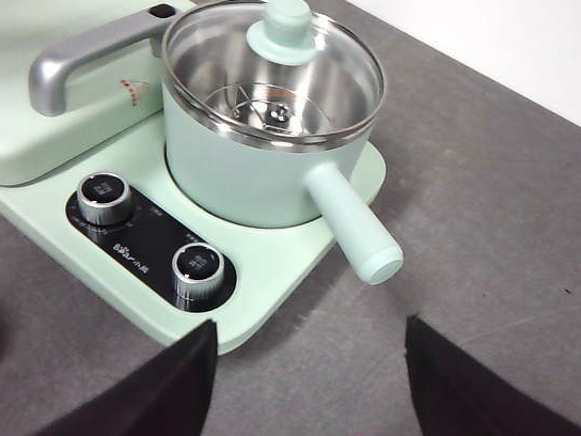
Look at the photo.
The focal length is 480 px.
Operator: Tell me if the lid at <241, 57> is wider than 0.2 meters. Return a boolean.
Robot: false
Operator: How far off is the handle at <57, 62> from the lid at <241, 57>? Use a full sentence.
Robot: The real-world distance between the lid at <241, 57> and the handle at <57, 62> is approximately 0.128 meters.
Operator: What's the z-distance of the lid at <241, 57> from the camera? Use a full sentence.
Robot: The camera is separated from the lid at <241, 57> by 0.373 meters.
